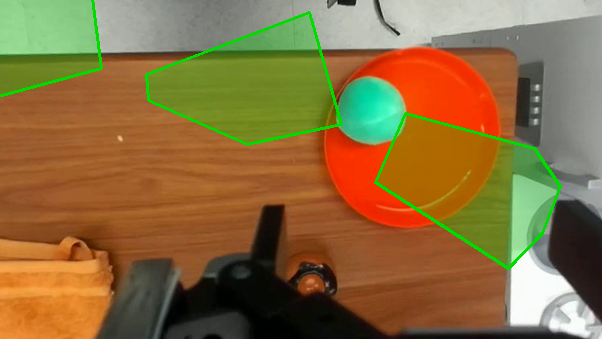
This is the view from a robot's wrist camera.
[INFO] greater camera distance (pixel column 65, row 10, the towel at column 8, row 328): pixel column 65, row 10
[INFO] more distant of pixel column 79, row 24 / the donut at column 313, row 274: pixel column 79, row 24
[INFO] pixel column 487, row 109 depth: 50.4 cm
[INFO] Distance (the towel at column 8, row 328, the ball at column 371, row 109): 39.9 cm
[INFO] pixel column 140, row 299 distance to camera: 10.5 cm
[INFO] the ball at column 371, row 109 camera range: 44.1 cm
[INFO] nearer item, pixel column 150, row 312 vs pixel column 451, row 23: pixel column 150, row 312
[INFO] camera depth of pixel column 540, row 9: 124.4 cm
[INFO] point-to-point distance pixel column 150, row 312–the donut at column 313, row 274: 41.9 cm
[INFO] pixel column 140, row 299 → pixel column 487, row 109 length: 46.9 cm
